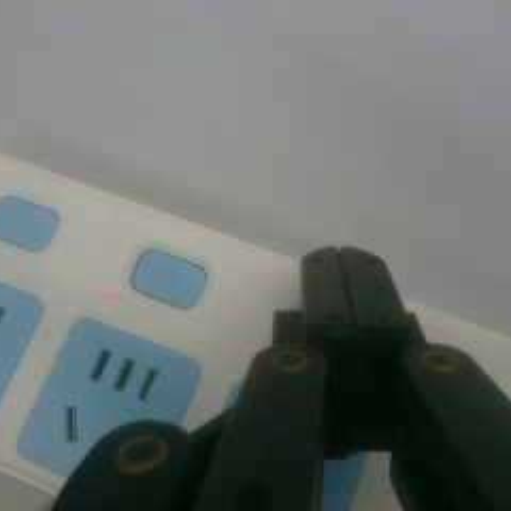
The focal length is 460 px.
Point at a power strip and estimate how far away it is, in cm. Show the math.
Position in the image: (60, 314)
Edge pixels: (13, 473), (112, 197)
Span in the image = √((112 − 13)² + (473 − 197)²) = 293 px
Actual span ≈ 6.9 cm
Distance = focal length × actual span ÷ span in the image = 460 × 6.9 ÷ 293 = 10.8 cm
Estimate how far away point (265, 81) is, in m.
0.159
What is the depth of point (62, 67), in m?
0.162
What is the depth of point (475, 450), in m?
0.053
